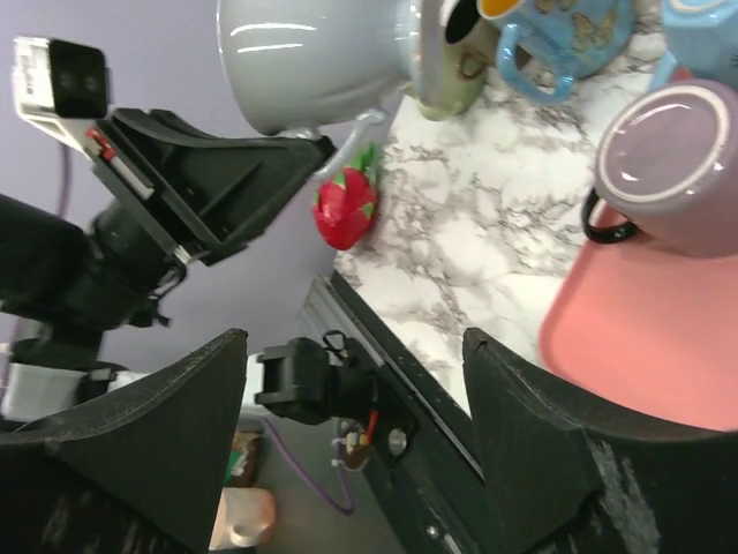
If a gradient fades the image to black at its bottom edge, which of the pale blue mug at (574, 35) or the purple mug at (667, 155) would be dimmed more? the purple mug
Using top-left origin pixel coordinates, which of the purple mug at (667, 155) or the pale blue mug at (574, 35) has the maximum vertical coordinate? the purple mug
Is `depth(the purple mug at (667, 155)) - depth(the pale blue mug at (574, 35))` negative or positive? negative
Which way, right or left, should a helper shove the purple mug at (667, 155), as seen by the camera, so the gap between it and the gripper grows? right
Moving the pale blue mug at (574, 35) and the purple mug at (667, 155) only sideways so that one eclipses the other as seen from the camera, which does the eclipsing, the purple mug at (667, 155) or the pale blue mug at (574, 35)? the purple mug
